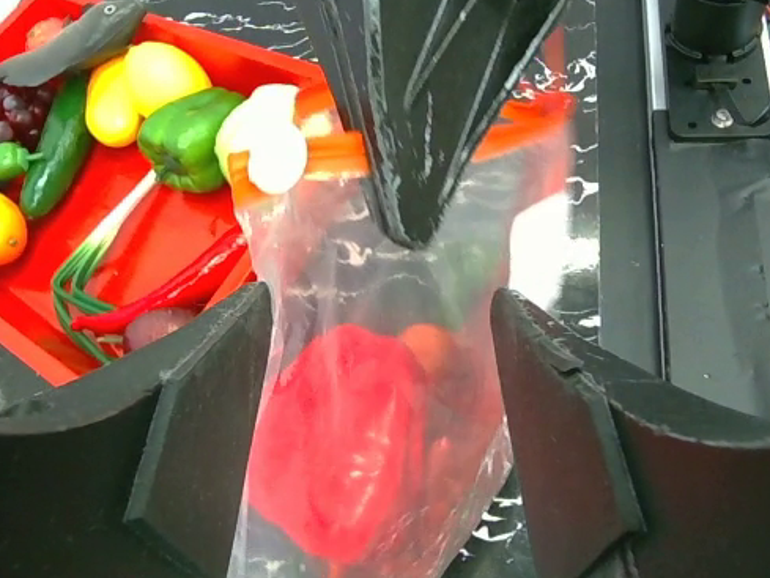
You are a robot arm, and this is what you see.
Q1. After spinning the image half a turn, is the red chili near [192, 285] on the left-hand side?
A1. no

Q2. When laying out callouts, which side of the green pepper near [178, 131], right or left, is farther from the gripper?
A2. left

